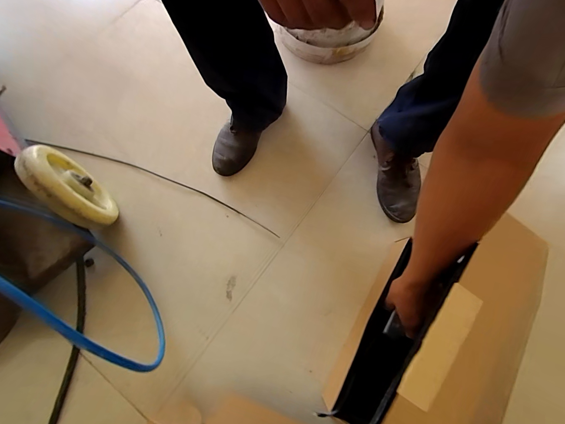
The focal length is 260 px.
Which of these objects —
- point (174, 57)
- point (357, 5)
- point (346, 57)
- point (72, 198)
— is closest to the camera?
point (357, 5)

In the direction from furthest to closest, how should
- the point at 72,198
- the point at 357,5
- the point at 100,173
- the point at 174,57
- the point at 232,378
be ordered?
the point at 174,57, the point at 100,173, the point at 232,378, the point at 72,198, the point at 357,5

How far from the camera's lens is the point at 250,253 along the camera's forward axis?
59.7cm

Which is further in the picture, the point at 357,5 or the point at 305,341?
the point at 305,341

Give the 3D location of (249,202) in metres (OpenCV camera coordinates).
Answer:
(-0.081, -0.021, 0.630)

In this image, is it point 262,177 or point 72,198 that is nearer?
point 72,198

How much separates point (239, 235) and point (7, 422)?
56.1 centimetres

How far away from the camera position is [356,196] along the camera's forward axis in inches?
25.44

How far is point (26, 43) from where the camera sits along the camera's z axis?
0.821 m

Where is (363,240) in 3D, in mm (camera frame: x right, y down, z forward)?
(191, 69, 619)

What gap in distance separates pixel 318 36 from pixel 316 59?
76 mm

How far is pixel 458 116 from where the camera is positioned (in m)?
0.254

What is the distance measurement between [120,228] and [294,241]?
396 mm

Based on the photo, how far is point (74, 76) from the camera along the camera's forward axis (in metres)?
0.881

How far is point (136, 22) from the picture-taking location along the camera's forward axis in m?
0.788

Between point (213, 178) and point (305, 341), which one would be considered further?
point (213, 178)

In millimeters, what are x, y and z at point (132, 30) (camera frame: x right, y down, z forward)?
(-452, -544, 777)

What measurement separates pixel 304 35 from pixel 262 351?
0.773 metres

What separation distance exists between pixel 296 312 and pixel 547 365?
801 millimetres

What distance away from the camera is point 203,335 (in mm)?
548

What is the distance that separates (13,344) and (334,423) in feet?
2.008

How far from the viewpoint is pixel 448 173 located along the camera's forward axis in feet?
1.028

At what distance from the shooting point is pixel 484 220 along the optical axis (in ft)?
0.982
